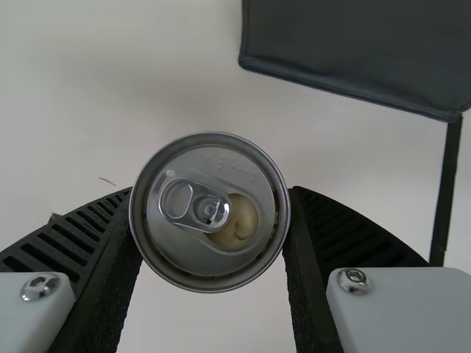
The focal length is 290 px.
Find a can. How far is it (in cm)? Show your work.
Location: (247, 176)
Endpoints: (174, 141), (246, 284)
Size in pixels = √((246 - 174)² + (284 - 141)²) = 160 px
Physical size ≈ 5.4 cm
Depth = focal length · physical size / size in pixels = 290 · 5.4 / 160 = 9.8 cm
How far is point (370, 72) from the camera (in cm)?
34.3
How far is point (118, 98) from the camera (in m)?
0.384
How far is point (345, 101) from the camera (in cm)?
38.4
